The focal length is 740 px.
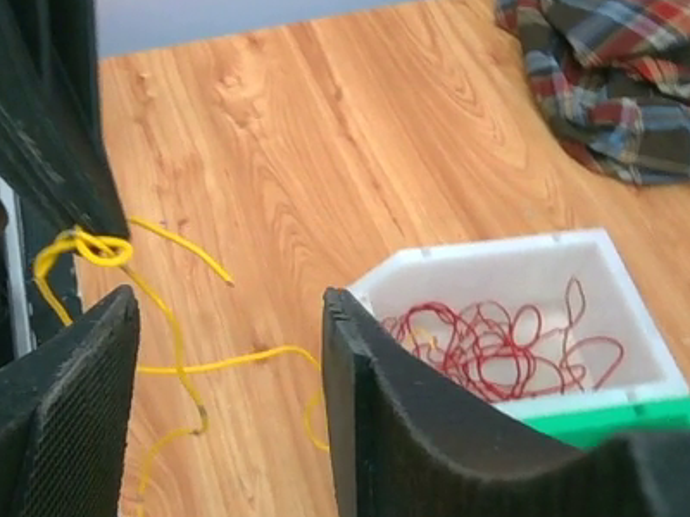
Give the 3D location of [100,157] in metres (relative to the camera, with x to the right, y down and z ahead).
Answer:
(-0.061, -0.025, 0.178)

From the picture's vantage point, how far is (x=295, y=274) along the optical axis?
563 mm

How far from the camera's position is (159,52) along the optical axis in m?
0.695

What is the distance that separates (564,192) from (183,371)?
344 millimetres

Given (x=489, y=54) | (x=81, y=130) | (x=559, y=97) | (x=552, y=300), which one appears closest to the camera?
(x=81, y=130)

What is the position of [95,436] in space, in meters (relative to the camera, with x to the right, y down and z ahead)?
(-0.035, 0.025, 0.104)

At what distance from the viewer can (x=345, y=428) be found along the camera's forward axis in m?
0.106

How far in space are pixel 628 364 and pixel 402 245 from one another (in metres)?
0.184

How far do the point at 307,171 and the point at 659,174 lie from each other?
291mm

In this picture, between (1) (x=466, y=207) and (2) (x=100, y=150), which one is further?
(1) (x=466, y=207)

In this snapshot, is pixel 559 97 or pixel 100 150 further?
pixel 559 97

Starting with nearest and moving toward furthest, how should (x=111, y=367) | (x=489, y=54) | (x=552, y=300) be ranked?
(x=111, y=367), (x=552, y=300), (x=489, y=54)

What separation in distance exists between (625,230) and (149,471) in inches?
16.05

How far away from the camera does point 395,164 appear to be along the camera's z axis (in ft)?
2.089

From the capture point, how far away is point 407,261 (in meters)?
0.485

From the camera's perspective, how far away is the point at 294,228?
58.8cm

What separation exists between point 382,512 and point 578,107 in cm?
63.7

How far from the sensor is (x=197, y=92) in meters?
0.668

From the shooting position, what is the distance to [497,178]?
0.636 metres

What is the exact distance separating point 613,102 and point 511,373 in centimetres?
28.2

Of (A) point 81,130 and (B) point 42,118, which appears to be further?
(A) point 81,130

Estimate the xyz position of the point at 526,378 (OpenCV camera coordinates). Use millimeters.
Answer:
(120, 79, 520)

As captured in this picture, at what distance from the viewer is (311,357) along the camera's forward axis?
0.525 meters
